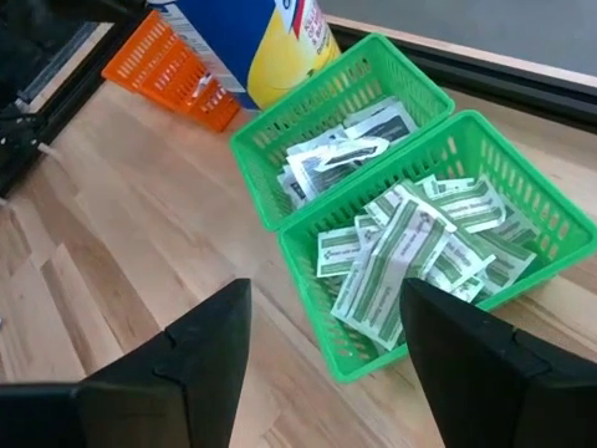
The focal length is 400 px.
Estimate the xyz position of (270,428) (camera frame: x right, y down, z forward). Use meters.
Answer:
(-0.020, 0.143, 0.280)

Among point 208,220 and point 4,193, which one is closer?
point 208,220

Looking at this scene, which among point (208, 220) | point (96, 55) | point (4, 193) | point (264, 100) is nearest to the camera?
point (264, 100)

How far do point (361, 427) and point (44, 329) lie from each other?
37.4 cm

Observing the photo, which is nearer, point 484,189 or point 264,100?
point 484,189

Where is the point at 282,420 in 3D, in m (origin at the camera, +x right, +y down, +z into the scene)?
(-0.011, 0.136, 0.279)

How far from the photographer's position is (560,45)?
125.7 centimetres

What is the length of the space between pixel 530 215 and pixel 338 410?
170mm

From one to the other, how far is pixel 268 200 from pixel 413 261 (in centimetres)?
12.9

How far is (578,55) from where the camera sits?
121.5 cm

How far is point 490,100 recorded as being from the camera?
1.022 ft

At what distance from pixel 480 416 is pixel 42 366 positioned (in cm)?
47.2

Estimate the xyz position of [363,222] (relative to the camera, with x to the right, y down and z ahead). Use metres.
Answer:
(0.043, -0.001, 0.266)

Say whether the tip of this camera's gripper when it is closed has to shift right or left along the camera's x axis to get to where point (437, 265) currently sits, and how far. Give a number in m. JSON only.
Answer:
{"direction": "right", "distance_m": 0.067}

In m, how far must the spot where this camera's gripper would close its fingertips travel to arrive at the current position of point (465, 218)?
0.151

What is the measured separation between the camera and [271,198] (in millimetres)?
322

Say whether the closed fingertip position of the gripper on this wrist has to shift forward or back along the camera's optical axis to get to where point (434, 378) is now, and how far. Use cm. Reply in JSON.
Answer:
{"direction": "back", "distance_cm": 2.3}

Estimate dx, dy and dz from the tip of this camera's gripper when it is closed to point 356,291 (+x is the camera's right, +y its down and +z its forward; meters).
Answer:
(0.027, 0.024, 0.143)

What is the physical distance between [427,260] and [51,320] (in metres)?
0.419

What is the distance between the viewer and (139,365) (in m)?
0.061

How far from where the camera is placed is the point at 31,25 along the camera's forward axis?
377 millimetres

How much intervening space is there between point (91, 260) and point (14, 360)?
5.39 inches

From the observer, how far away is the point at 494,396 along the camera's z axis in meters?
0.066

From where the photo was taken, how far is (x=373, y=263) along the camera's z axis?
23.9 cm

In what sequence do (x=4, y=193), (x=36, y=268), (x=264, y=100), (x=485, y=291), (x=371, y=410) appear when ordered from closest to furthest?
(x=485, y=291)
(x=371, y=410)
(x=264, y=100)
(x=36, y=268)
(x=4, y=193)

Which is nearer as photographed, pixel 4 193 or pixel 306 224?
pixel 306 224

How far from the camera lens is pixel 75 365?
15.56 inches
